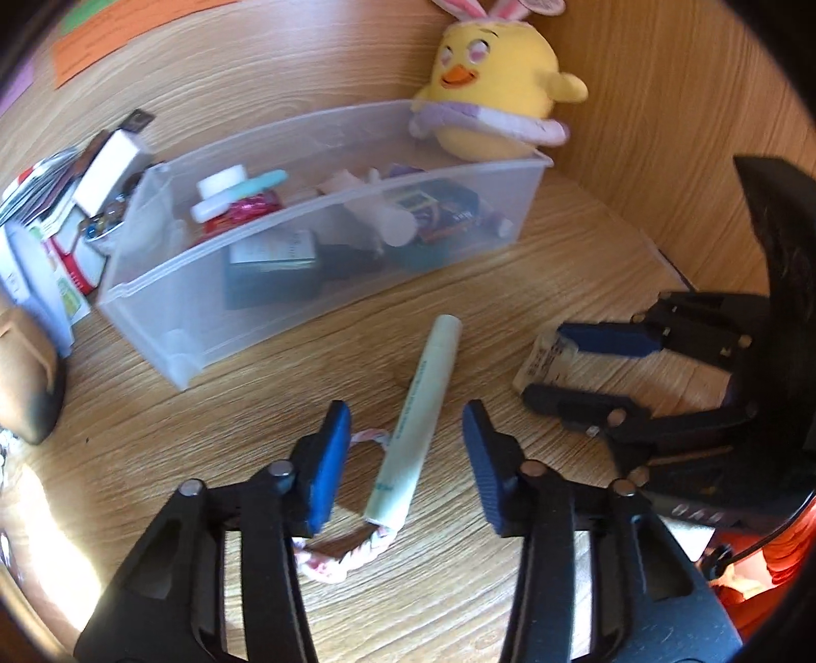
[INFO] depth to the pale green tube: 4 inches
